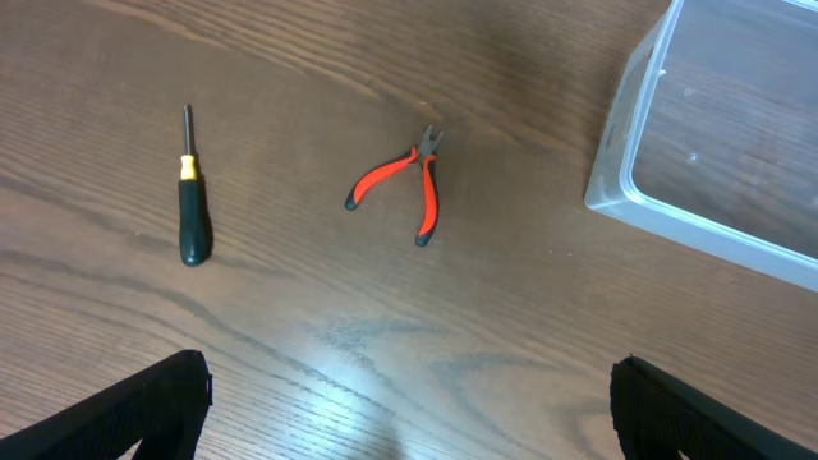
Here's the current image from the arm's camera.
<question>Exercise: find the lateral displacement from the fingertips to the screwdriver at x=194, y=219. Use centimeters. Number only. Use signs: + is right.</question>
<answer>-18.9</answer>
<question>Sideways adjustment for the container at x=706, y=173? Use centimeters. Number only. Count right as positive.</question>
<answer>27.3</answer>
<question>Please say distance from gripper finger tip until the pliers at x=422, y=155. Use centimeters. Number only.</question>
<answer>30.0</answer>
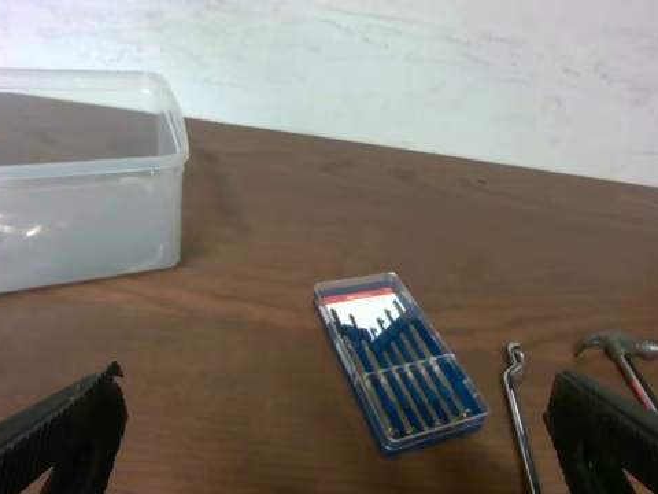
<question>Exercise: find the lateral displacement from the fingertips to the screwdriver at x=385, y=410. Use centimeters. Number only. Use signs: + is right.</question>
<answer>3.1</answer>
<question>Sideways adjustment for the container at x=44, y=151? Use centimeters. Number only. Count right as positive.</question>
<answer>-25.2</answer>
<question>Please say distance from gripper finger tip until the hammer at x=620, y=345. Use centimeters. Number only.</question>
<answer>33.0</answer>
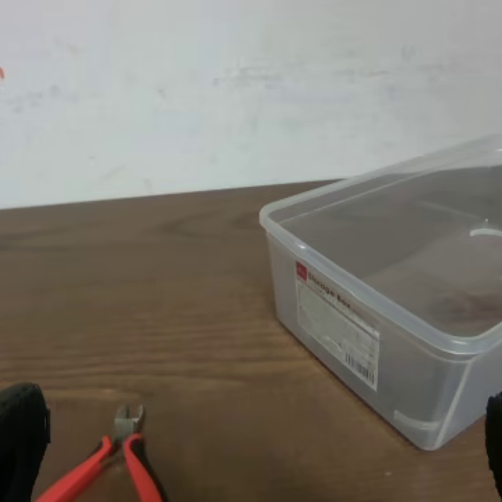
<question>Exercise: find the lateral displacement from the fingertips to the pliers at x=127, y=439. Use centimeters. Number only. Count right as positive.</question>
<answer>-8.4</answer>
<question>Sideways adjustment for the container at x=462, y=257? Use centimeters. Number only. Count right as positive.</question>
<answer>19.4</answer>
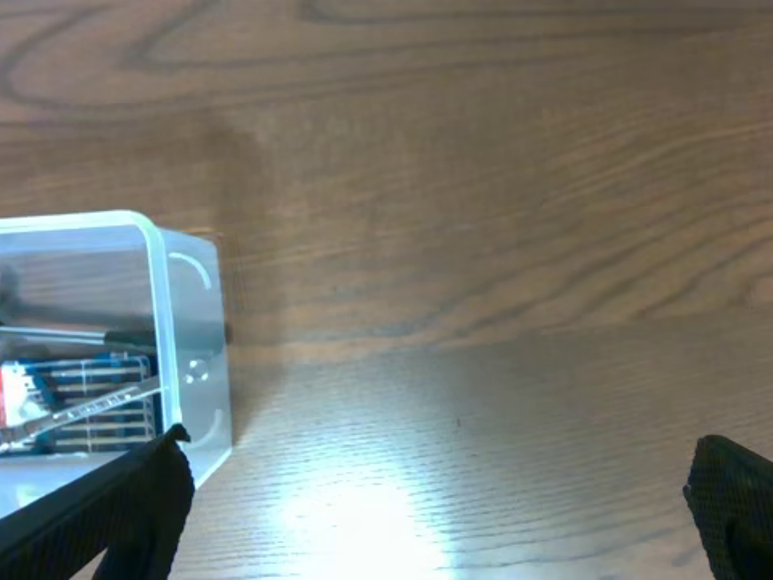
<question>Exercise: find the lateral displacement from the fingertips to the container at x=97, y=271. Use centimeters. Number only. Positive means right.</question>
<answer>-25.8</answer>
